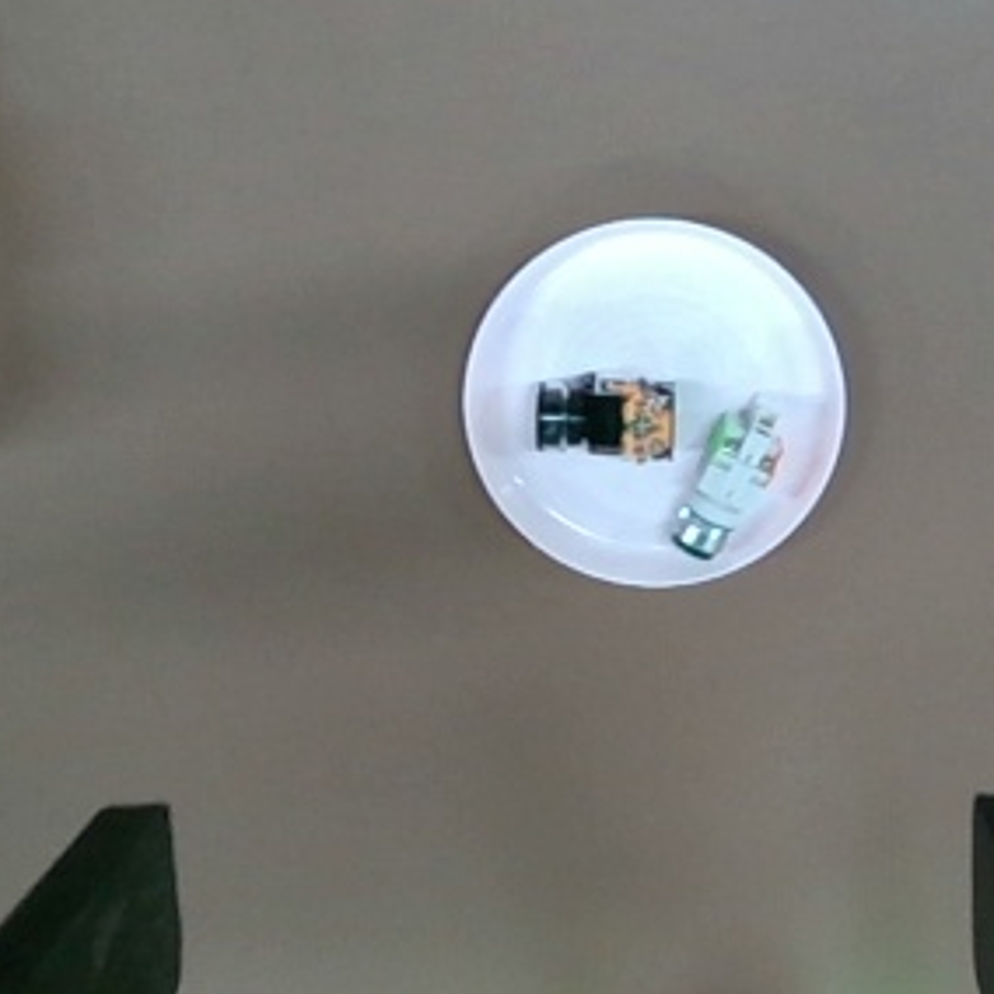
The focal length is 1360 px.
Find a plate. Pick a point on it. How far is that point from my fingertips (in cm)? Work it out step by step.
Where the fingertips would meet: pixel (573, 824), depth: about 16.4 cm
Plate: pixel (680, 306), depth: about 65.8 cm
Forward = object depth - fingertip depth = 65.8 - 16.4 = 49.4 cm
Right of the fingertips: about 1.9 cm
Down from the fingertips: about -7.2 cm
Distance = sqrt(forward^2 + right^2 + down^2) = sqrt(49.4^2 + 1.9^2 + (-7.2)^2) = 50.0 cm
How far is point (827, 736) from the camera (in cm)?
71.0
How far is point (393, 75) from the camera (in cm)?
64.5
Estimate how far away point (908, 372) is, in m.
0.667
